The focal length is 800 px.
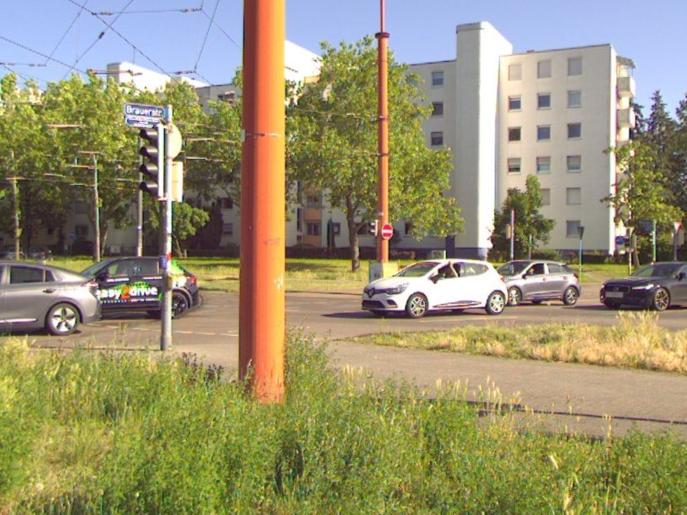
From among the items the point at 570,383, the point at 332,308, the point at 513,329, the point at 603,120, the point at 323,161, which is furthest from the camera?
the point at 603,120

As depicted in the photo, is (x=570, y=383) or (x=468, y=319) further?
(x=468, y=319)

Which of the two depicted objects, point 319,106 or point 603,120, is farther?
point 603,120

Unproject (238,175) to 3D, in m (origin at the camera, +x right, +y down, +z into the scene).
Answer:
(-1.01, -0.75, 7.58)

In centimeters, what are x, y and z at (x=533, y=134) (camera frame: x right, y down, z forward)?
(1714, -1076, 7299)

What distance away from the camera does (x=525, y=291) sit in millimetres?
26242

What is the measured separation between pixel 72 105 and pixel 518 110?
1564 inches

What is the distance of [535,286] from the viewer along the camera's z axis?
2636cm

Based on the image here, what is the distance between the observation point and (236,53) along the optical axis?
7.57m

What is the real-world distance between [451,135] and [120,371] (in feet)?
233

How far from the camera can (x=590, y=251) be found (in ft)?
216

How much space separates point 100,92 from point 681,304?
138 ft

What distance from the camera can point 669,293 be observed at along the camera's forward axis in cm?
2430

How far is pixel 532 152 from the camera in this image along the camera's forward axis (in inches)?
2875

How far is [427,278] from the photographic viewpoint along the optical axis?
20233 mm

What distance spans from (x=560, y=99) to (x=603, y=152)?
5.89m

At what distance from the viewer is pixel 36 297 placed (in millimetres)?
15431

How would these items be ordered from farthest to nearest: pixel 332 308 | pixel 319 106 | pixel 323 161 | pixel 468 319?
pixel 319 106 > pixel 323 161 > pixel 332 308 > pixel 468 319

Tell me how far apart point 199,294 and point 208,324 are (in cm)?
468

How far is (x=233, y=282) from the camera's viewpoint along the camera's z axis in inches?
302

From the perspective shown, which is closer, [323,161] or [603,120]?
[323,161]

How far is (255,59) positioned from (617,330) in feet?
25.7

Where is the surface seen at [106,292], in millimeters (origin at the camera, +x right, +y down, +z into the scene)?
(-4848, 687, 16131)
